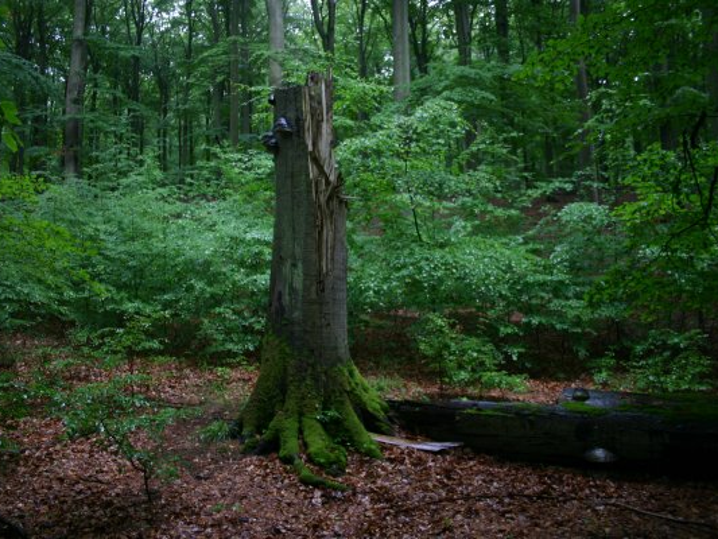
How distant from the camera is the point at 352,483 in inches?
192

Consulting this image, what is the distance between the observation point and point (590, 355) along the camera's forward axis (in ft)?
36.6

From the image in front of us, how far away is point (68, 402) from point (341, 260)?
306cm

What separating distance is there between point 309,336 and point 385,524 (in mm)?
2227

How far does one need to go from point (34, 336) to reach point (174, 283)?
315cm

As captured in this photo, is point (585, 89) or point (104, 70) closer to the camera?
point (585, 89)

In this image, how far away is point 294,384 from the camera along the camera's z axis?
5.70 m

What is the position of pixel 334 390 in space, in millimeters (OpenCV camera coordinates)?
(-267, 1330, 5756)

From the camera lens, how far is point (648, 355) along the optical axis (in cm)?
1062

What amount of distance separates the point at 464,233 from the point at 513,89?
7.64m

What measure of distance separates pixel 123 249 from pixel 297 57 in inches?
289

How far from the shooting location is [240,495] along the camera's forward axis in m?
4.68

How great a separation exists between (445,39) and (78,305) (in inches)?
1043

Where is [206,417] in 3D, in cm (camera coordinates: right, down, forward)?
(-192, 186, 658)

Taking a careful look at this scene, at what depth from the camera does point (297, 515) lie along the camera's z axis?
4.36 metres

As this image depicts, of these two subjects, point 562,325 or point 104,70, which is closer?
point 562,325

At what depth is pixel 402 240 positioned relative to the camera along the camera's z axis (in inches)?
413

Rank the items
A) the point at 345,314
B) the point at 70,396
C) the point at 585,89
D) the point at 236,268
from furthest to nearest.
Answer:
the point at 585,89 > the point at 236,268 > the point at 345,314 > the point at 70,396

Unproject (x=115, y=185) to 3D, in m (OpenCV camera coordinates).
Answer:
(-5.94, -2.05, 12.74)

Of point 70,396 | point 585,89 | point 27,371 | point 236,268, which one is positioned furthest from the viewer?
point 585,89

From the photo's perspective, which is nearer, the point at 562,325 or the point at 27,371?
the point at 27,371

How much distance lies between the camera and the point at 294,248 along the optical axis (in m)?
5.93

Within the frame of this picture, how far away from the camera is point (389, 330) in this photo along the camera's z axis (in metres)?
12.3
